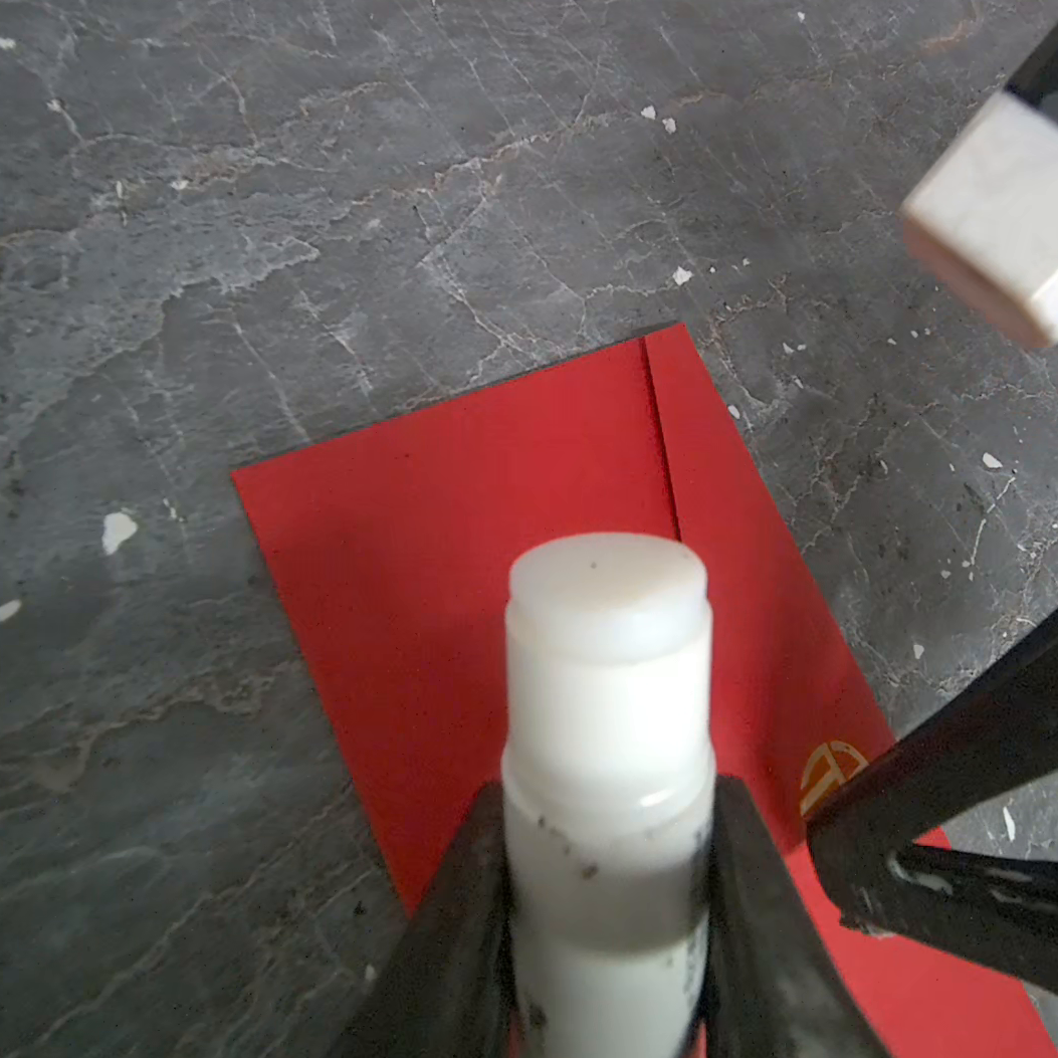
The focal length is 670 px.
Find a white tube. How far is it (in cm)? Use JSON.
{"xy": [610, 620], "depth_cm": 6.7}
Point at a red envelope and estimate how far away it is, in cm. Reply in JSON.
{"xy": [396, 515], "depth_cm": 12.9}
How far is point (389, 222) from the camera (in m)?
0.150
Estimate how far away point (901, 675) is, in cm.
17.3
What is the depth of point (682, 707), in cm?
7.0
